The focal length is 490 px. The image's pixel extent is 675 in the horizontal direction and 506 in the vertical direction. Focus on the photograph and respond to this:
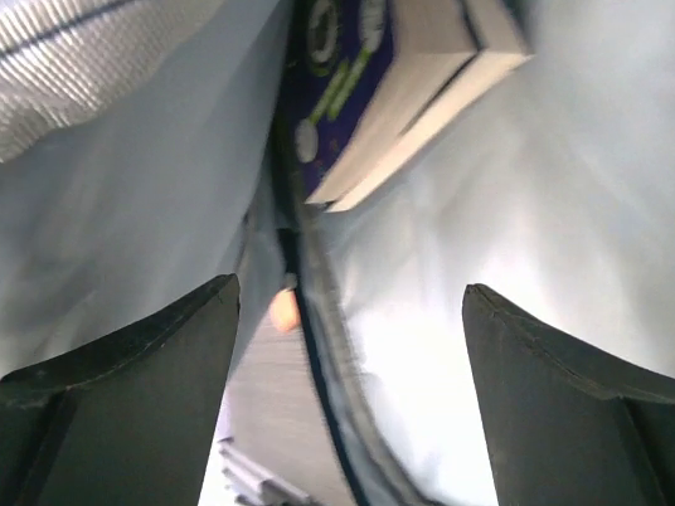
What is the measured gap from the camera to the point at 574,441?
2.91 inches

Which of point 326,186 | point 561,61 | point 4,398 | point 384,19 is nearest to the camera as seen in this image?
point 4,398

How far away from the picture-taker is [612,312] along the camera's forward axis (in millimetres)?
194

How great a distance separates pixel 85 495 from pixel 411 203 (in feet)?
0.779

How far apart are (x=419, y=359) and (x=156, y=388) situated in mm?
203

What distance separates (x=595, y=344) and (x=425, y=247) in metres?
0.107

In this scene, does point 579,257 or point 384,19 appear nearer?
point 384,19

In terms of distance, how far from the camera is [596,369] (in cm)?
8.1

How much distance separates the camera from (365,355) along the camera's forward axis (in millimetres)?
317

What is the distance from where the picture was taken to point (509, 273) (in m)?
0.232

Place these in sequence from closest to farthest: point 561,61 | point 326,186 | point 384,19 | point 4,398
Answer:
point 4,398, point 384,19, point 561,61, point 326,186

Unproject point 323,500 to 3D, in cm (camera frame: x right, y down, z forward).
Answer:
(-1.4, 24.1, 48.9)

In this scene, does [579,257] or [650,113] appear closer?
[650,113]

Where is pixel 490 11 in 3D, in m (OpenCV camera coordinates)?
(0.058, -0.091, 0.180)

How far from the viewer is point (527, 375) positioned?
0.308ft

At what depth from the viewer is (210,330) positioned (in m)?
0.124

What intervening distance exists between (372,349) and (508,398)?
210 millimetres

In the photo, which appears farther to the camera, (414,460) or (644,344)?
(414,460)

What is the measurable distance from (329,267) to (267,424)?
1.122 ft

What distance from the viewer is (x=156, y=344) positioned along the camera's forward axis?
0.310 feet

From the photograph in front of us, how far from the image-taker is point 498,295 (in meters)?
0.129

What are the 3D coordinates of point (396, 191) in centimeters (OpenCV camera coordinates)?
(3.6, -3.7, 29.7)

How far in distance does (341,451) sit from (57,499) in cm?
24.8
